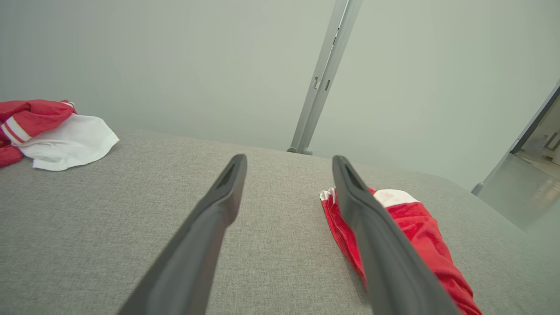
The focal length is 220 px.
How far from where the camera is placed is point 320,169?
17.02 inches

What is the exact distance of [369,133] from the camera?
32.58 inches

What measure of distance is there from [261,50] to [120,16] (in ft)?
1.23

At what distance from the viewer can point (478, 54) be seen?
73.1cm

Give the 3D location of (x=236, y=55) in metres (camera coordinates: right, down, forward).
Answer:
(-0.125, -0.277, 0.620)

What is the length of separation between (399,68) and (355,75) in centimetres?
15.7

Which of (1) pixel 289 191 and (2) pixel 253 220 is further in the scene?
(1) pixel 289 191

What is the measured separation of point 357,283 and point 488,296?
194 mm

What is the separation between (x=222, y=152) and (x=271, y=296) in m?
0.26

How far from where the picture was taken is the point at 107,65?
579 millimetres

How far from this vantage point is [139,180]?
0.893 feet

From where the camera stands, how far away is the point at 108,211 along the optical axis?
221mm

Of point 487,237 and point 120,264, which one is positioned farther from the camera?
point 487,237

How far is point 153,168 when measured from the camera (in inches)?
11.82

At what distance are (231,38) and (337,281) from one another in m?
0.62

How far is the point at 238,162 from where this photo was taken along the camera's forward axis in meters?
0.10

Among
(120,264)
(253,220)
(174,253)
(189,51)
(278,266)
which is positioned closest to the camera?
(174,253)

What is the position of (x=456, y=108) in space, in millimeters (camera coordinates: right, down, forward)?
(702, -164, 826)

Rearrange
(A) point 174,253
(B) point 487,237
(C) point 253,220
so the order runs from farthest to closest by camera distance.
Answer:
1. (B) point 487,237
2. (C) point 253,220
3. (A) point 174,253

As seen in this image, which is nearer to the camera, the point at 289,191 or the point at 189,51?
the point at 289,191

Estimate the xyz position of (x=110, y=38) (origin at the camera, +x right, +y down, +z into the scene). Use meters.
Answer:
(-0.454, -0.299, 0.550)

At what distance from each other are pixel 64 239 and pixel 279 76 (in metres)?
0.61

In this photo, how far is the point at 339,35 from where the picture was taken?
0.65 metres
